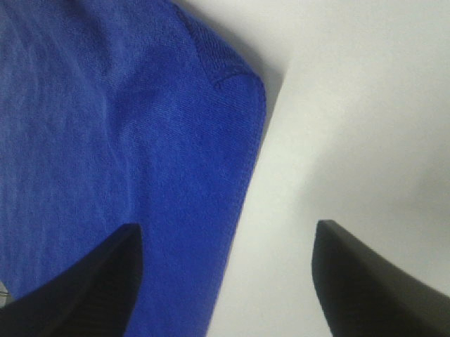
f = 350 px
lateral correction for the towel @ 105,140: left
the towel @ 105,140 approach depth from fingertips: 0.151 metres
